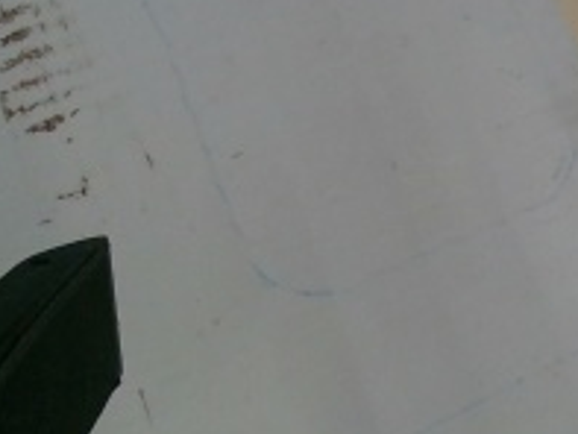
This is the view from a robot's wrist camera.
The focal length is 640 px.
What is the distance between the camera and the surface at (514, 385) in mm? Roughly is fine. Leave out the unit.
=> 286
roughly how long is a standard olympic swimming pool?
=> it's 50 metres long.
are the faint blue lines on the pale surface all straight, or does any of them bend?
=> at least one of them bends, curving round near the middle of the photo.
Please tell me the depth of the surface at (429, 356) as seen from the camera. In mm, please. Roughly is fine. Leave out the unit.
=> 285
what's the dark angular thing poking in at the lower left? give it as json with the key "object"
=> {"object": "probably a finger or jaw of the gripper"}
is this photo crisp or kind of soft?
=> it's rather soft and blurry, with little fine detail.
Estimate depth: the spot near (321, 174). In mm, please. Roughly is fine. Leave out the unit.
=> 298
